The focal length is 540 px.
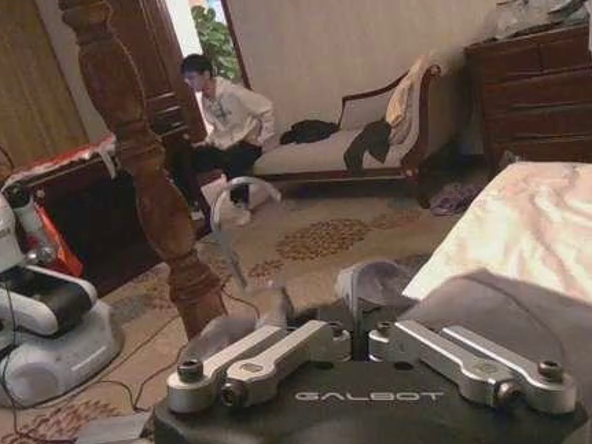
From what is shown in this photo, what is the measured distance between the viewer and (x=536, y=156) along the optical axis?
299.4cm

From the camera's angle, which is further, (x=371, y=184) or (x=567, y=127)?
(x=371, y=184)

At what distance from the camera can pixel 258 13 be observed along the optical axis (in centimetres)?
429.2

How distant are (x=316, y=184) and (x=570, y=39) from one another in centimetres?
219.2

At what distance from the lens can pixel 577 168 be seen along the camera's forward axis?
1.529m

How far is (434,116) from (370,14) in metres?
1.124

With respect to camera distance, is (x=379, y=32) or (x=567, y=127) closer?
(x=567, y=127)

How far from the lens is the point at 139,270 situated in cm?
349.9

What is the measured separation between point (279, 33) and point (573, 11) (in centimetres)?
229.9

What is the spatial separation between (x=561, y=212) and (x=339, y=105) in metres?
3.050

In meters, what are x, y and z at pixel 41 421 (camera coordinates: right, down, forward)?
(-1.002, 0.786, 2.218)

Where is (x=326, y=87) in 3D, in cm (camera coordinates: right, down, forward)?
(24.2, -107.2, 420.7)

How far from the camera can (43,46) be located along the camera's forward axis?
190.40 inches

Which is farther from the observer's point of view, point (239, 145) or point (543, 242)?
point (239, 145)

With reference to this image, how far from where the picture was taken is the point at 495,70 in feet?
9.605

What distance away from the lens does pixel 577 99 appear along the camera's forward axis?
2.739 meters

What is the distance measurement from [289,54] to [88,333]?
2.760m

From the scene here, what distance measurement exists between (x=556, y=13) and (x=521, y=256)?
83.64 inches

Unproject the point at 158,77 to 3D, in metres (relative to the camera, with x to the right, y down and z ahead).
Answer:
(-1.251, -1.326, 4.912)

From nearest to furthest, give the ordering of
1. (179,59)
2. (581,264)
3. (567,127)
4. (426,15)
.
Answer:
(581,264)
(567,127)
(426,15)
(179,59)

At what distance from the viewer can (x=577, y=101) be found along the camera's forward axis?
274.2 centimetres

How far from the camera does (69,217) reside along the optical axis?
317.9 cm

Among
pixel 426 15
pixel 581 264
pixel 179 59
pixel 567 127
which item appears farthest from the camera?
pixel 179 59
